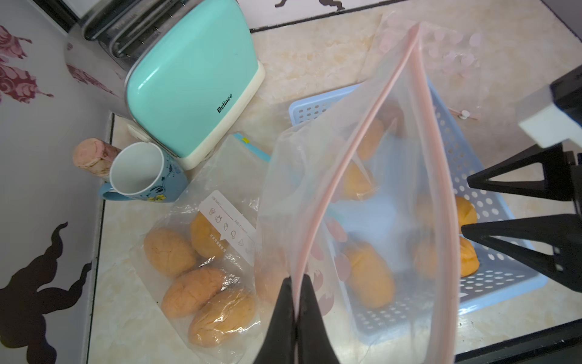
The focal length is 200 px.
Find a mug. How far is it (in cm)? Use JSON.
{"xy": [146, 175], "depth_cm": 33.3}
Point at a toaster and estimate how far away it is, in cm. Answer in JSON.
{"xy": [162, 58], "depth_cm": 26.1}
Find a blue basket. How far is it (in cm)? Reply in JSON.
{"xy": [502, 279], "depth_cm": 27.3}
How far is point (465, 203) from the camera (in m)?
0.313
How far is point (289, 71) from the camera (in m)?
0.482
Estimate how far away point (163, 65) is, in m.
0.263
